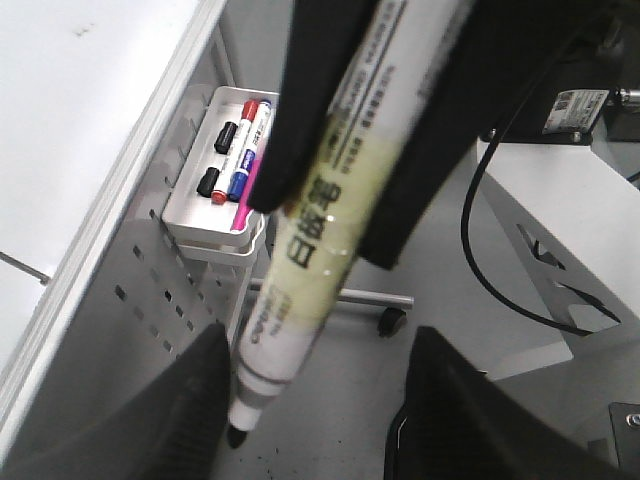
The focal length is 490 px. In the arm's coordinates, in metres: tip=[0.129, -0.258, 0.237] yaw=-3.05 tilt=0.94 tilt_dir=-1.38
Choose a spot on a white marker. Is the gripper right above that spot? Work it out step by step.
White marker: pixel (311, 251)
Spot straight below the gripper: (318, 360)
Offset right in the image ≈ 0.001 m
Offset up in the image ≈ 0.012 m
Image right, in the arm's axes = (cos(yaw), sin(yaw)) = (cos(-3.05), sin(-3.05)) = (-0.996, -0.091)
Image up, in the arm's axes = (-sin(yaw), cos(yaw)) = (0.091, -0.996)
Move = offset right × image right + offset up × image up = 0.001 × (-0.996, -0.091) + 0.012 × (0.091, -0.996) = (0.000, -0.012) m
New position = tip + move = (0.129, -0.258) + (0.000, -0.012) = (0.129, -0.270) m
Length of the move = √(0.000² + (-0.012)²) = 0.012 m
Lined up (within 0.02 m)? 0.012 < 0.02, so yes
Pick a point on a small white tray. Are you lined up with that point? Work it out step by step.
Small white tray: pixel (205, 212)
Spot straight below the gripper: (318, 360)
Offset right in the image ≈ -0.149 m
Offset up in the image ≈ 0.249 m
Image right, in the arm's axes = (cos(yaw), sin(yaw)) = (cos(-3.05), sin(-3.05)) = (-0.996, -0.091)
Image up, in the arm's axes = (-sin(yaw), cos(yaw)) = (0.091, -0.996)
Move = offset right × image right + offset up × image up = -0.149 × (-0.996, -0.091) + 0.249 × (0.091, -0.996) = (0.171, -0.234) m
New position = tip + move = (0.129, -0.258) + (0.171, -0.234) = (0.300, -0.492) m
Length of the move = √(0.171² + (-0.234)²) = 0.290 m
Lined up (within 0.02 m)? 0.290 ≥ 0.02, so no
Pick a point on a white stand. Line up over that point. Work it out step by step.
White stand: pixel (560, 221)
Spot straight below the gripper: (318, 360)
Offset right in the image ≈ 0.189 m
Offset up in the image ≈ 0.211 m
Image right, in the arm's axes = (cos(yaw), sin(yaw)) = (cos(-3.05), sin(-3.05)) = (-0.996, -0.091)
Image up, in the arm's axes = (-sin(yaw), cos(yaw)) = (0.091, -0.996)
Move = offset right × image right + offset up × image up = 0.189 × (-0.996, -0.091) + 0.211 × (0.091, -0.996) = (-0.169, -0.227) m
New position = tip + move = (0.129, -0.258) + (-0.169, -0.227) = (-0.040, -0.485) m
Length of the move = √((-0.169)² + (-0.227)²) = 0.283 m
Lined up to begin with (within 0.02 m)? 0.283 ≥ 0.02, so no
